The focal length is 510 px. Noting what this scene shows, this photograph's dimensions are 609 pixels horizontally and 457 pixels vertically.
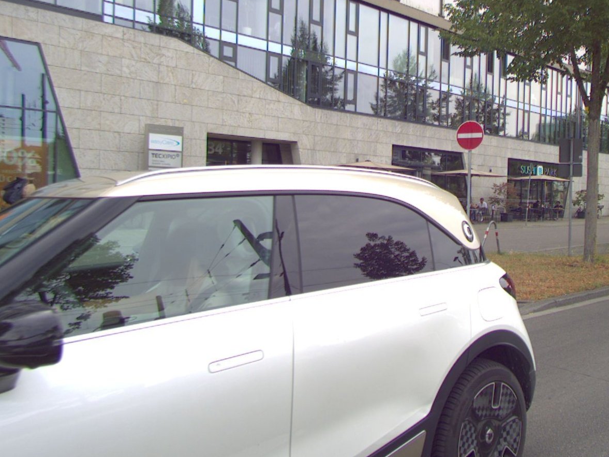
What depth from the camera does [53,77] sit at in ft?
54.6

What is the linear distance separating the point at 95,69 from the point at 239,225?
17.1 metres

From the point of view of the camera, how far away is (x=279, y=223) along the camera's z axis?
6.87 ft

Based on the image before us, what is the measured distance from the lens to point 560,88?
33110 mm

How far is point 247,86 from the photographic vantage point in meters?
20.1

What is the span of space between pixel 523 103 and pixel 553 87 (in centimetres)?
359

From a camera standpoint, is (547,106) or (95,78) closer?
(95,78)

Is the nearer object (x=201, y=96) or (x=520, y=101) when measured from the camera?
(x=201, y=96)

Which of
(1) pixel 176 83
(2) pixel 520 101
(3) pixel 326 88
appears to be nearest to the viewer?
(1) pixel 176 83

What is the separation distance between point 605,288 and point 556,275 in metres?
1.09

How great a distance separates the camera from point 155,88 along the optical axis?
1830cm

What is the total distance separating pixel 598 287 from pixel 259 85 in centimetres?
1543

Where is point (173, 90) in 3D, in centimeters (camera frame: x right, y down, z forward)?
(-461, -474, 1863)

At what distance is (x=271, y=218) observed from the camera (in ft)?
6.79

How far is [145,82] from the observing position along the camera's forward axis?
18098 millimetres

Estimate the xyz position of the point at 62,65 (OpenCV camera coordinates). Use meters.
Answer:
(-7.46, -4.92, 16.72)

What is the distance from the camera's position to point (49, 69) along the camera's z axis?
16548 mm

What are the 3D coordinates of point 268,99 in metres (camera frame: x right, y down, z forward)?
(-1.40, -5.02, 20.72)

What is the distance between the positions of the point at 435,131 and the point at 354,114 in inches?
216

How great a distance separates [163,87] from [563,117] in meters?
27.8

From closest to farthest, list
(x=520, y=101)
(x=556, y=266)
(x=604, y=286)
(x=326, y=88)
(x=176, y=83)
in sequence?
(x=604, y=286) < (x=556, y=266) < (x=176, y=83) < (x=326, y=88) < (x=520, y=101)

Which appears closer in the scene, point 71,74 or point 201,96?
point 71,74

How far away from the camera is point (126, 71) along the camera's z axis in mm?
17735
